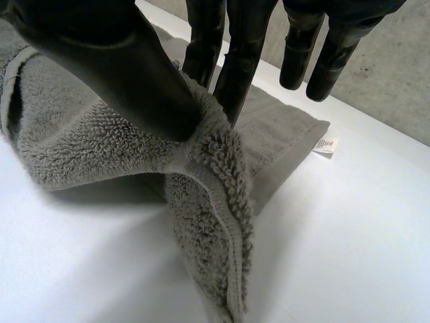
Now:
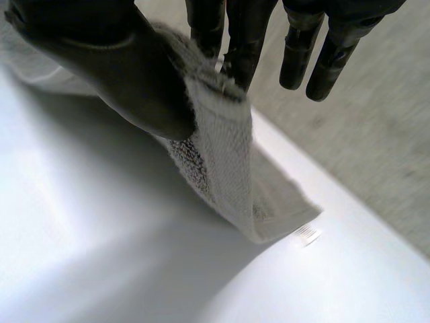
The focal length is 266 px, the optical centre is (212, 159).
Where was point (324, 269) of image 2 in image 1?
[415, 217]
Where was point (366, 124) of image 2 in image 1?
[424, 60]
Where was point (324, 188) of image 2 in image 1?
[387, 139]
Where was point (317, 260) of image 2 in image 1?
[405, 209]
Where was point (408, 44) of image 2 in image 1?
out of view
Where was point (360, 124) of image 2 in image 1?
[416, 63]
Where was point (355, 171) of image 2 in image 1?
[417, 115]
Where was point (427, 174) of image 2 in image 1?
out of view
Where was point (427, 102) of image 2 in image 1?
out of view
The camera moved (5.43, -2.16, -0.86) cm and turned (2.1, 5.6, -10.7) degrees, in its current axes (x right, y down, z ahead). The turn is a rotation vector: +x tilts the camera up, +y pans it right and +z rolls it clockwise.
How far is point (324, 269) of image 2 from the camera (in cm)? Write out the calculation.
Same point in image 1: (415, 217)
Lens distortion: small
Without the rotation = (415, 217) rotated by (-2.1, -5.6, 10.7) degrees = (365, 256)
Disparity in x = 365 − 324 = 41 px
Pixels from centre = 365 − 212 = 153 px
Depth = (focal length × move right − pixels from centre × move ahead) ÷ disparity = (266 × 5.43 − 153 × (-0.86)) ÷ 41 = (1444.38 − (-131.58)) ÷ 41 = 1575.96 ÷ 41 = 38.4 cm
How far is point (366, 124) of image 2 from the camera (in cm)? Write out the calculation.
Same point in image 1: (424, 60)
Lens distortion: small
Without the rotation = (424, 60) rotated by (-2.1, -5.6, 10.7) degrees = (395, 113)
Disparity in x = 395 − 366 = 29 px
Pixels from centre = 395 − 212 = 183 px
Depth = (focal length × move right − pixels from centre × move ahead) ÷ disparity = (266 × 5.43 − 183 × (-0.86)) ÷ 29 = (1444.38 − (-157.38)) ÷ 29 = 1601.76 ÷ 29 = 55.2 cm
